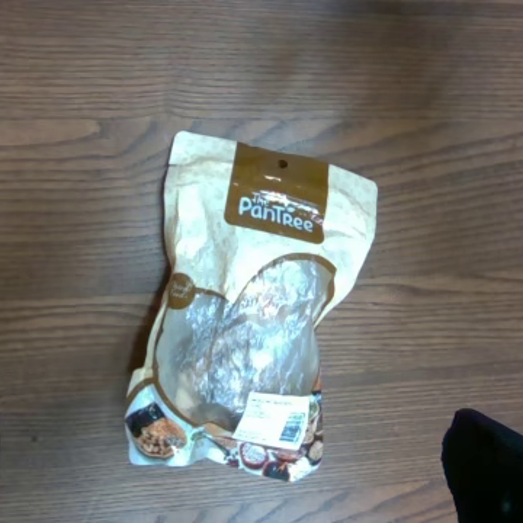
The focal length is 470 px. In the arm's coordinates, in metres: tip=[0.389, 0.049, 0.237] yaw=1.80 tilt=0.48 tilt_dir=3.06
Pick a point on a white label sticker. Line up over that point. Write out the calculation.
White label sticker: at (270, 427)
Spot straight below the gripper: (165, 313)
Error right in the image: about 0.069 m
Error up in the image: about -0.075 m
Image right, in the arm's axes = (cos(yaw), sin(yaw)) = (cos(1.80), sin(1.80)) = (-0.227, 0.974)
Image up, in the arm's axes = (-sin(yaw), cos(yaw)) = (-0.974, -0.227)
Move = error right * image right + error up * image up = 0.069 * (-0.227, 0.974) + (-0.075) * (-0.974, -0.227) = (0.057, 0.084) m
Goal = tip + move = (0.389, 0.049) + (0.057, 0.084) = (0.446, 0.133) m
Length of the move = sqrt(0.057^2 + 0.084^2) = 0.102 m
Lined up before the move (within 0.02 m)? 0.102 >= 0.02, so no
